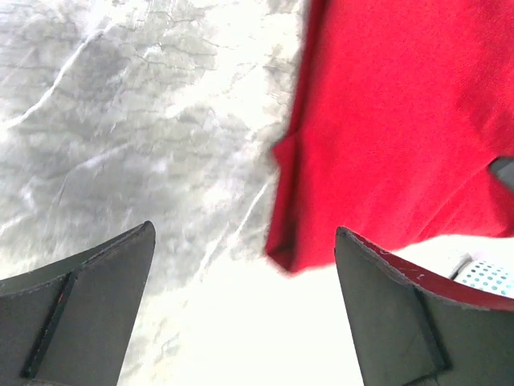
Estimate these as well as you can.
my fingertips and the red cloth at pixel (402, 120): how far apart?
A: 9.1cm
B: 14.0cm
B
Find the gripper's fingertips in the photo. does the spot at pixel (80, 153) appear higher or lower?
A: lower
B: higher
B
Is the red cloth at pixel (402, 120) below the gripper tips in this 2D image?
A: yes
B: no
B
